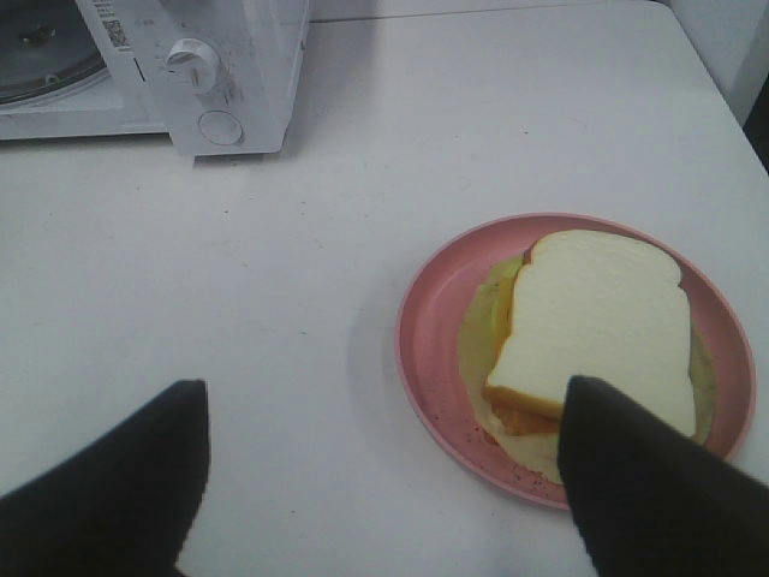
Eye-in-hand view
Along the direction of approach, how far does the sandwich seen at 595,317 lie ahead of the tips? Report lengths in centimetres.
21.4 cm

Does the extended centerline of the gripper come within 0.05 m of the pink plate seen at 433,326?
No

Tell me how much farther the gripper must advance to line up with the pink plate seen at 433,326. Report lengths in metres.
0.266 m

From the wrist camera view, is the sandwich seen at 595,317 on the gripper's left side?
No

